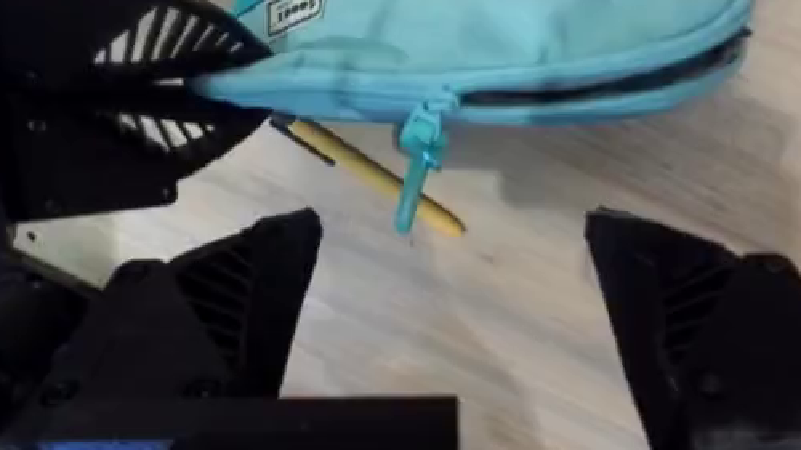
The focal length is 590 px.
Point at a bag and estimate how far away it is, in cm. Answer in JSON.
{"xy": [564, 16], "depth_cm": 19.7}
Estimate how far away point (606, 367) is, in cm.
35.8
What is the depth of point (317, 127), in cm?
32.8
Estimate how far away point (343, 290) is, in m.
0.38
